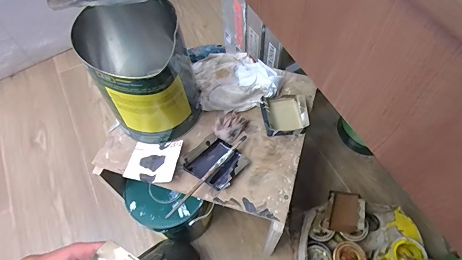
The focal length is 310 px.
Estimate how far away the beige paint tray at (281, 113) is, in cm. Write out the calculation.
Opposite edges: (261, 115), (309, 115)
Physical span ≈ 9.1 cm
Span in the image = 309 - 261 = 48 px
Depth = focal length · physical span / span in the image = 310 · 9.1 / 48 = 58.8 cm
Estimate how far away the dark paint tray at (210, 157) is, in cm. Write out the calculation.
Opposite edges: (189, 152), (229, 185)
Physical span ≈ 9.1 cm
Span in the image = √((229 - 189)² + (185 - 152)²) = 52 px
Depth = focal length · physical span / span in the image = 310 · 9.1 / 52 = 54.2 cm
